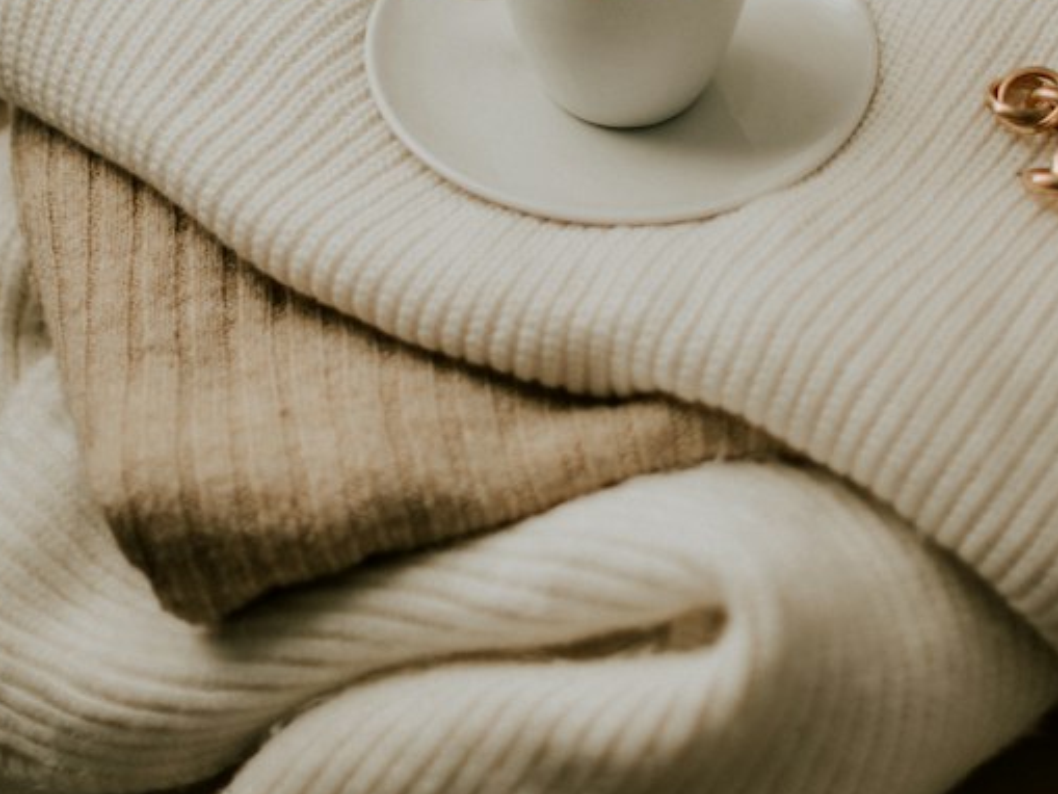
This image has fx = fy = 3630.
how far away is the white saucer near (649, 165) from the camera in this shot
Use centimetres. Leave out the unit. 91
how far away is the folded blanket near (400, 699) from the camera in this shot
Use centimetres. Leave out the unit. 83
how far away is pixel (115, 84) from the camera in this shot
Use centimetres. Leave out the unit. 92
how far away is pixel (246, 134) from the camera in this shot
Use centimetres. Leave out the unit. 91
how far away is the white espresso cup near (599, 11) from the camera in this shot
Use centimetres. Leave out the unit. 89
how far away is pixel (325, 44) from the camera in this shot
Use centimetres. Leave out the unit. 94
